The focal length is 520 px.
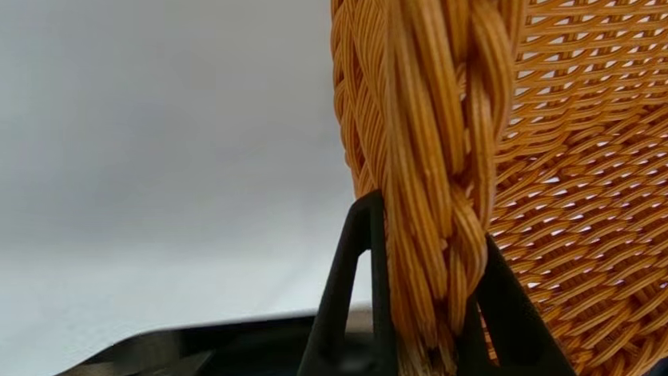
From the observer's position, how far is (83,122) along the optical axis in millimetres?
225

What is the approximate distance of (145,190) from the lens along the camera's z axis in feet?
0.823

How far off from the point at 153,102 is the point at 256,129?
0.169 ft

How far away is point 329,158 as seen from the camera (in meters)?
0.298

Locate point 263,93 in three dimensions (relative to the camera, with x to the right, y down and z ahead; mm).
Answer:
(-34, -46, 261)

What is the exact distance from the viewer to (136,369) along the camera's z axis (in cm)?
32.8

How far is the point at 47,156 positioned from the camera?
0.224 metres

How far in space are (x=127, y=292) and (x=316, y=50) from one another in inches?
6.14

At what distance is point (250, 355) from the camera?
1.205 ft

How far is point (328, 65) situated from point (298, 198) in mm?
76

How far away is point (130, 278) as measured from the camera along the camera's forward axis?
0.267m

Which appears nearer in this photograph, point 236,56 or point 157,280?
point 236,56

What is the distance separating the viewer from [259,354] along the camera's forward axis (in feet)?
1.216

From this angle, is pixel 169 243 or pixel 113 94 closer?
pixel 113 94

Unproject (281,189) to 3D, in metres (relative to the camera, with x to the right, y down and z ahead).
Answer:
(-0.028, 0.001, 0.291)

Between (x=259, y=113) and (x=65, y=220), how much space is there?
0.330ft

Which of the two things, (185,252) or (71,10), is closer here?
(71,10)
